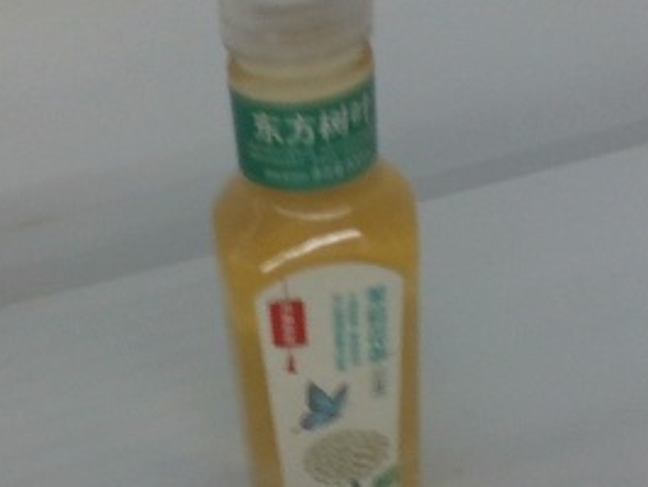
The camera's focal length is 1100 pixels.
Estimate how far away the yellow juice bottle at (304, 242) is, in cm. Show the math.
True span: about 5.8 cm
Opposite edges: (217, 252), (416, 230)
Apparent span = sqrt((416 - 217)^2 + (252 - 230)^2) = 200 px
Depth = focal length * true span / apparent span = 1100 * 5.8 / 200 = 31.9 cm
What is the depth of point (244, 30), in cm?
28.2
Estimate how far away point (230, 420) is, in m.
0.45
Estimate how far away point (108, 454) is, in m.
0.45
